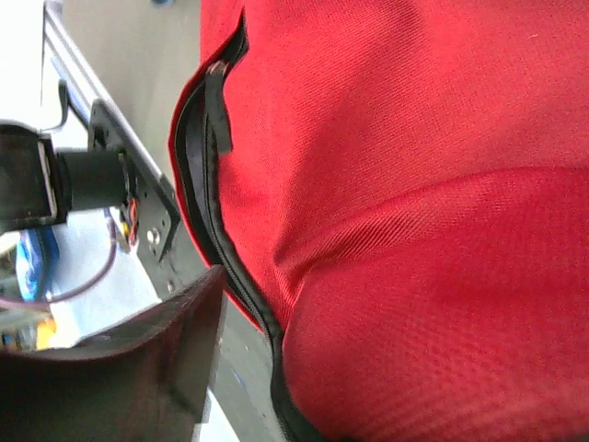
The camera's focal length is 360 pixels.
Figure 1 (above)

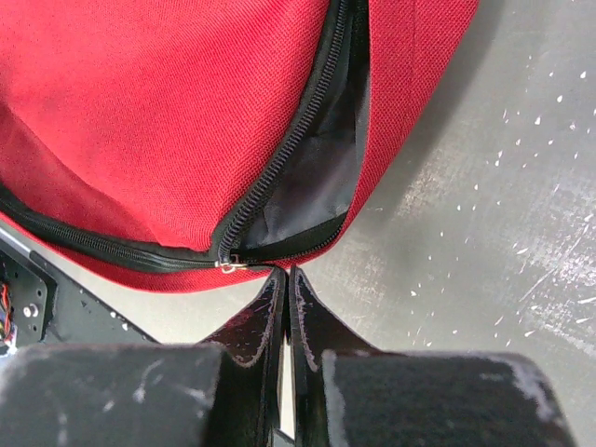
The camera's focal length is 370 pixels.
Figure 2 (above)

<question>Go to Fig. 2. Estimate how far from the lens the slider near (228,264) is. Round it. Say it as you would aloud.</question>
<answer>six inches</answer>
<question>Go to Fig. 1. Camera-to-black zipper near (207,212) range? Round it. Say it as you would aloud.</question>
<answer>eight inches</answer>
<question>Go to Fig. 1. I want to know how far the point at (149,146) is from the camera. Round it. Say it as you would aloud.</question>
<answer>fourteen inches</answer>
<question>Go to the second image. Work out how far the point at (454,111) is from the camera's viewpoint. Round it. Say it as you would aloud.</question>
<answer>seven inches</answer>
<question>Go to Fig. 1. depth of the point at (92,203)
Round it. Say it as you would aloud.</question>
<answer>fourteen inches</answer>
